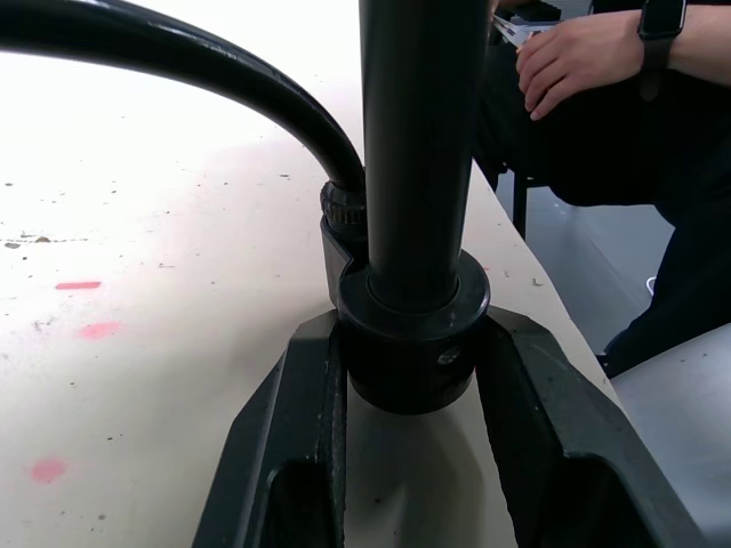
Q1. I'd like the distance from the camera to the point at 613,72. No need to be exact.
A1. About 46 centimetres

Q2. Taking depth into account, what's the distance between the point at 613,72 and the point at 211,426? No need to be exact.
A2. About 53 centimetres

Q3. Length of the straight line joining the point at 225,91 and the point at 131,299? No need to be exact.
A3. About 7 centimetres

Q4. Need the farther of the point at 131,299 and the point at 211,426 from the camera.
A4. The point at 131,299

